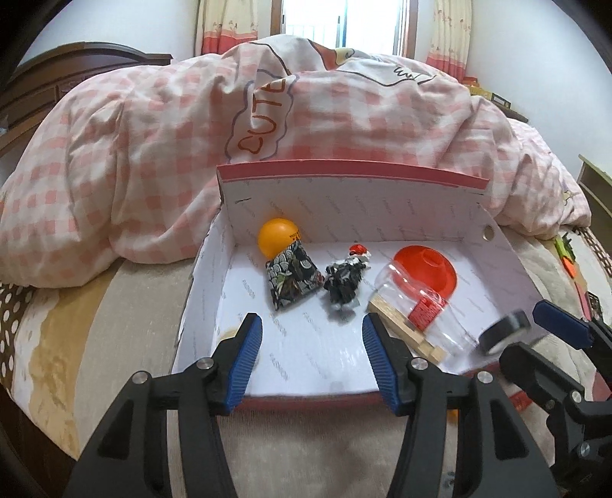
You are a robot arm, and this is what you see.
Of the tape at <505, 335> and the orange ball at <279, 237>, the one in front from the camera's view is the tape.
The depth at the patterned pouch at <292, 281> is 16.4 centimetres.
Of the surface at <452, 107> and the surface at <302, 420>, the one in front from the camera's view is the surface at <302, 420>.
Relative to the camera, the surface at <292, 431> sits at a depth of 11.1 centimetres.
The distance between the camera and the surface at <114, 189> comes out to 16.4 centimetres.
